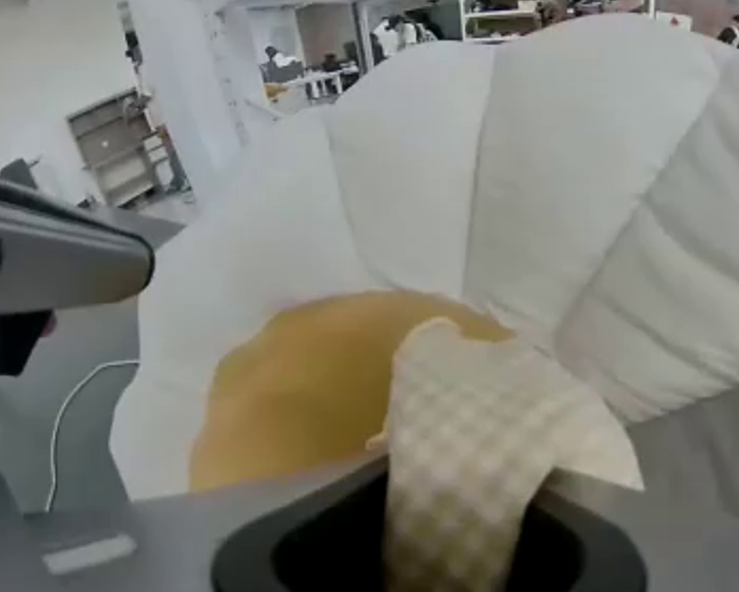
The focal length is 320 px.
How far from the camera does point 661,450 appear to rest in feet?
0.521

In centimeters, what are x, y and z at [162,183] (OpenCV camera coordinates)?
(-254.8, -133.4, 360.3)

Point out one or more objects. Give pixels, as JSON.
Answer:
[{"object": "cloth", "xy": [472, 442]}]

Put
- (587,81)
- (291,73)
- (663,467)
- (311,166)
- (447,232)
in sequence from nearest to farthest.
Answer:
1. (663,467)
2. (587,81)
3. (447,232)
4. (311,166)
5. (291,73)

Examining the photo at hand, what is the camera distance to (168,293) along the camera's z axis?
16.15 inches

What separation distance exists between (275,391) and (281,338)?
75 mm

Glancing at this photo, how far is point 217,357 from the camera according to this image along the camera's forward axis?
1.172 feet

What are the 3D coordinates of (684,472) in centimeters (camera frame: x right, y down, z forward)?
(20.0, 11.9, 13.1)

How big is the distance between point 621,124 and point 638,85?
4.2 cm

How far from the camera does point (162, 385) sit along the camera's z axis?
1.194 ft

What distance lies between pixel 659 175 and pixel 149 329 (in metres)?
0.594

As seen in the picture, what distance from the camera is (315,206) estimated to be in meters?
0.414

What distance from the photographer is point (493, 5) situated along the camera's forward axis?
3.596 m

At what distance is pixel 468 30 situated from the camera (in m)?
4.023

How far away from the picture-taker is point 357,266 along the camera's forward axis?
1.374 ft

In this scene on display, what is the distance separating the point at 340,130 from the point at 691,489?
503mm

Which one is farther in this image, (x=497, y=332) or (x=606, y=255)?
(x=497, y=332)

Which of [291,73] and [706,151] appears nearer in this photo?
[706,151]
